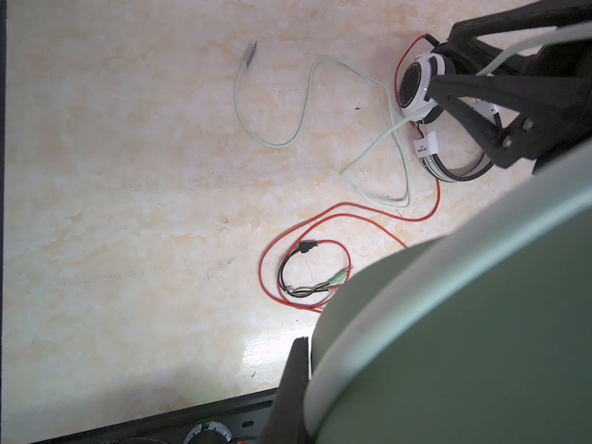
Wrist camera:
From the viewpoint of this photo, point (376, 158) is 43.2 centimetres away.
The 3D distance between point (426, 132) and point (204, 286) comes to 45.4 centimetres.
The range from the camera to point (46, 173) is 37.6 centimetres.
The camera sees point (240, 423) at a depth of 36.9 centimetres.
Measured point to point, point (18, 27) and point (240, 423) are 63.3 centimetres apart.
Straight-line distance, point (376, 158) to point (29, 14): 58.0 centimetres.
